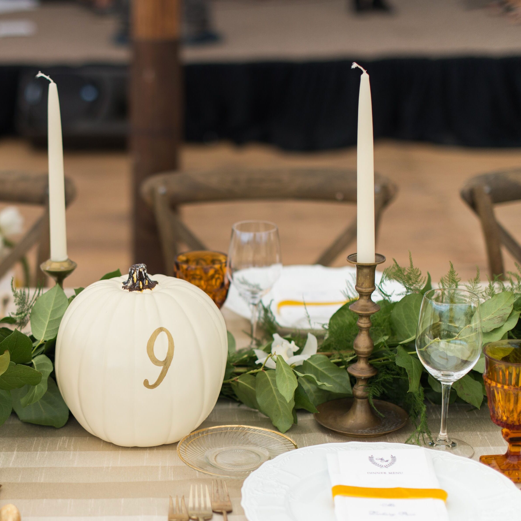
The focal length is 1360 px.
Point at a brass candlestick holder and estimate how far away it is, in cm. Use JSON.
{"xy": [362, 371], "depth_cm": 164.7}
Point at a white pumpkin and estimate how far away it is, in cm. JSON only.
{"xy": [141, 358], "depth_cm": 157.7}
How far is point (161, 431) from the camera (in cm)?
161.6
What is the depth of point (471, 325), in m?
1.536
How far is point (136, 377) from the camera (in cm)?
158.2
